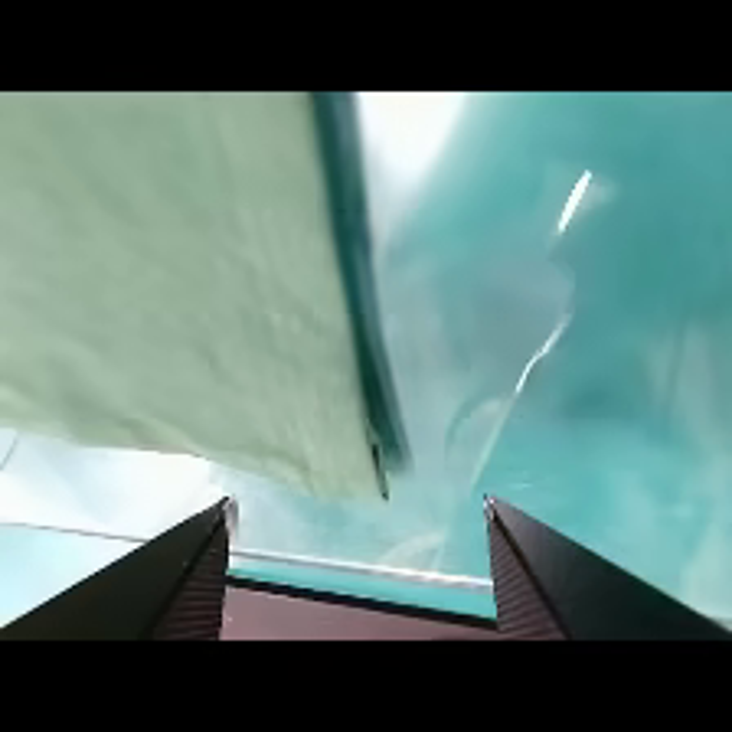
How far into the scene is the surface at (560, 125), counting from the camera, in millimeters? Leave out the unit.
129

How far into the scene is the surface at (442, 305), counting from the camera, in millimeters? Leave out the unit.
165

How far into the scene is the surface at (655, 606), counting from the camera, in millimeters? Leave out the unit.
117

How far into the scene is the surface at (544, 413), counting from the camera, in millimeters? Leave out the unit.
179

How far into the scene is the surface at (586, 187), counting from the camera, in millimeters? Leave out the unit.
135

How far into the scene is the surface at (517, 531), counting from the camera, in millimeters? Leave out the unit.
154

